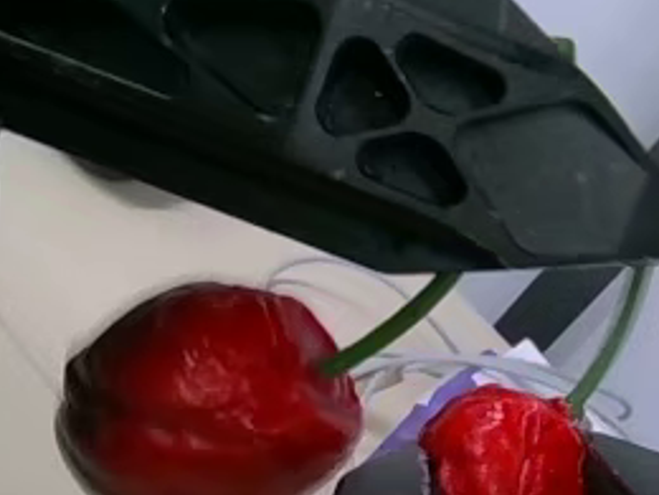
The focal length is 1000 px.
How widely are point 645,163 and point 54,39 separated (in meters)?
0.055

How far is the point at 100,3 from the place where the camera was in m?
0.087

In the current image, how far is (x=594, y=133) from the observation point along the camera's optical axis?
0.094 meters

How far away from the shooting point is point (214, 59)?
0.088 m

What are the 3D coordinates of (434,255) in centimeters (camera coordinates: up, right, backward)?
(-0.1, 1.0, -9.5)

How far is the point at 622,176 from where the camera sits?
0.310 ft

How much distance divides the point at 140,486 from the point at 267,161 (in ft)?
0.112

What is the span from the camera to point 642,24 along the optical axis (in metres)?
0.803

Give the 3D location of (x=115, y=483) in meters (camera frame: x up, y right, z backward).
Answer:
(-0.023, -0.021, -0.097)

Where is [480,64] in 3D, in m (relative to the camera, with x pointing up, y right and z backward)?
(0.016, 0.014, -0.090)

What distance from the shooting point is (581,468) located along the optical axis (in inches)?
3.44

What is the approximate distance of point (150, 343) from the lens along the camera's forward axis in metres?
0.093

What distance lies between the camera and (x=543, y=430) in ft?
0.290

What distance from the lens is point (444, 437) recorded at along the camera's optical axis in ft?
0.294
